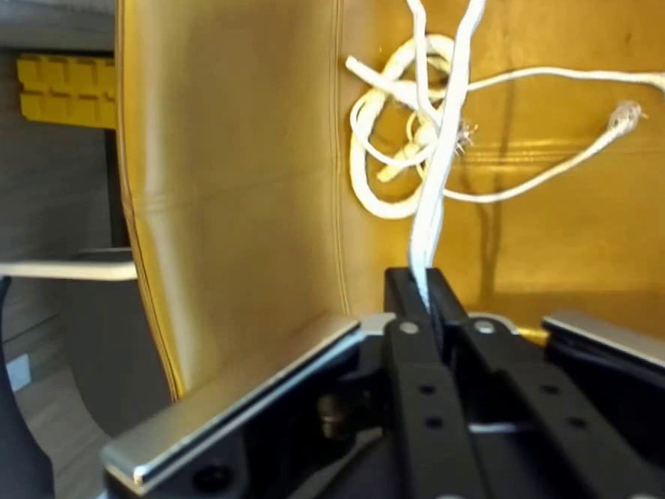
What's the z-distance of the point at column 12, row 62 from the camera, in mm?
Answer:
1226 mm
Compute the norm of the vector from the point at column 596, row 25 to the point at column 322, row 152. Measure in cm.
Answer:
28.8 cm
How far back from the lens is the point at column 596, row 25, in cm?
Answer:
51.6 cm
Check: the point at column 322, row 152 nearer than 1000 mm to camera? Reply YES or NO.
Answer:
YES
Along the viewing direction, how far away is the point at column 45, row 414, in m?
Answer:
1.462 m
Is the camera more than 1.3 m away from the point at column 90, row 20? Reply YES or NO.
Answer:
NO
